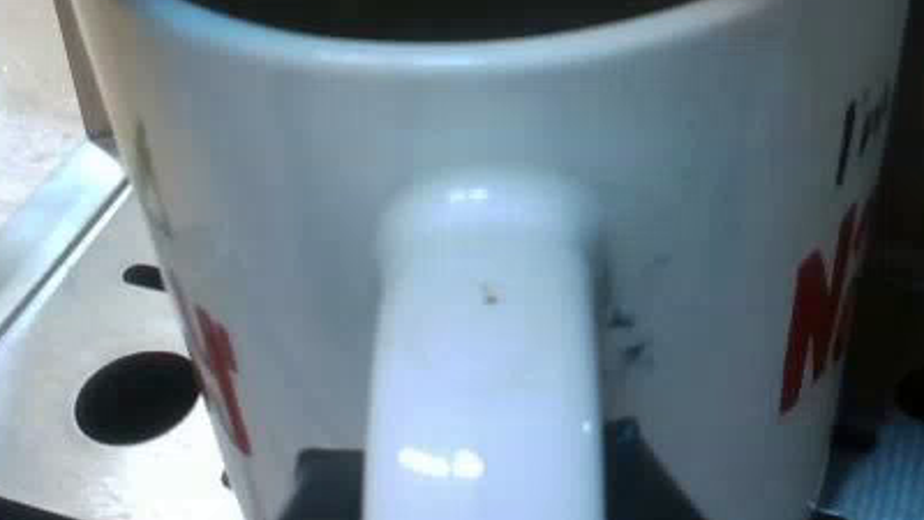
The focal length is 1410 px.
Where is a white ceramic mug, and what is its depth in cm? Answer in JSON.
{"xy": [446, 250], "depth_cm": 11.0}
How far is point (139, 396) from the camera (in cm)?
21.8
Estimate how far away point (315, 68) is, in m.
0.112
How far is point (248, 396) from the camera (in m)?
0.148
